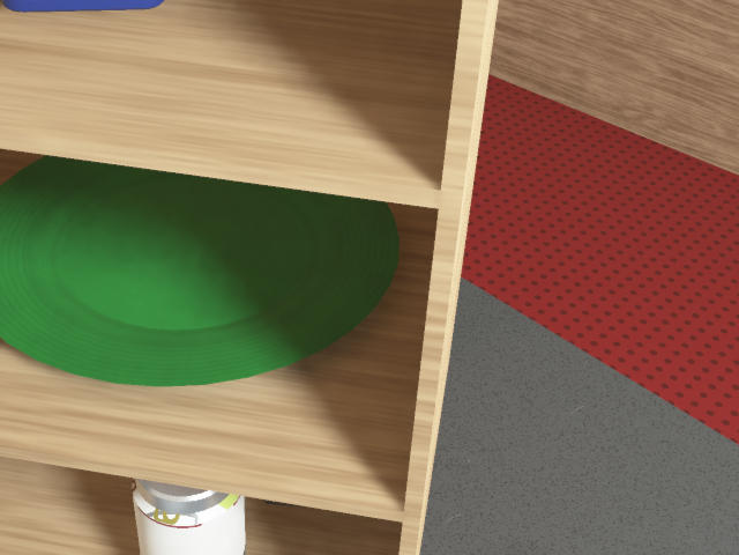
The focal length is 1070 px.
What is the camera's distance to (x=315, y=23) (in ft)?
1.64

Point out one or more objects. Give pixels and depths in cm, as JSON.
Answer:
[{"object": "plate", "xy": [181, 272], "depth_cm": 64.3}]

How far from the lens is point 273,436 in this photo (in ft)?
1.81

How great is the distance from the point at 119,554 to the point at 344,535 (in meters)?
0.15

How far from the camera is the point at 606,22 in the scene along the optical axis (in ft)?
9.32

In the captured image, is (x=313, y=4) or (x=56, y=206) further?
(x=56, y=206)

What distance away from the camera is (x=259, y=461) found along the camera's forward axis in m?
0.54

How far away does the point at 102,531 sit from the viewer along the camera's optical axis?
0.73m

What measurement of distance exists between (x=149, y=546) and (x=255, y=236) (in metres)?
0.20

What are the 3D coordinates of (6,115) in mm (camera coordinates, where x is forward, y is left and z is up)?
(425, 144, 64)

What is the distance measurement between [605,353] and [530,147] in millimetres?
798

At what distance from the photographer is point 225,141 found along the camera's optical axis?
41.8 cm

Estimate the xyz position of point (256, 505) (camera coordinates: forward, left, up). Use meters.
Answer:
(0.750, 0.079, -0.159)

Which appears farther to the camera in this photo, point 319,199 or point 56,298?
point 319,199

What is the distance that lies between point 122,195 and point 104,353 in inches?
6.21

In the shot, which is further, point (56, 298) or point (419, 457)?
point (56, 298)

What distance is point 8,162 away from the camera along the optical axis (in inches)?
28.75

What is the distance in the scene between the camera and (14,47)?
1.534 ft
